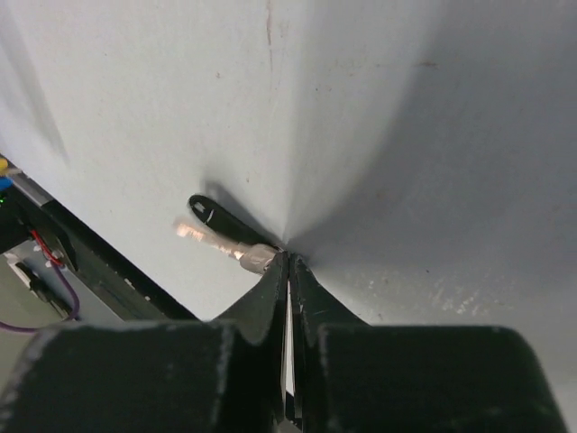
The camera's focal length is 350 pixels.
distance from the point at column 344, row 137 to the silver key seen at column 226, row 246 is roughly 86 mm
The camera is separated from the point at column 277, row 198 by 141 mm.
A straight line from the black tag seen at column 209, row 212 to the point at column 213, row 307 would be 100 mm long.
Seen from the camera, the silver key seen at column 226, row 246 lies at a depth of 168 mm.
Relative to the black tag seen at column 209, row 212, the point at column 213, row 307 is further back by 75 mm.
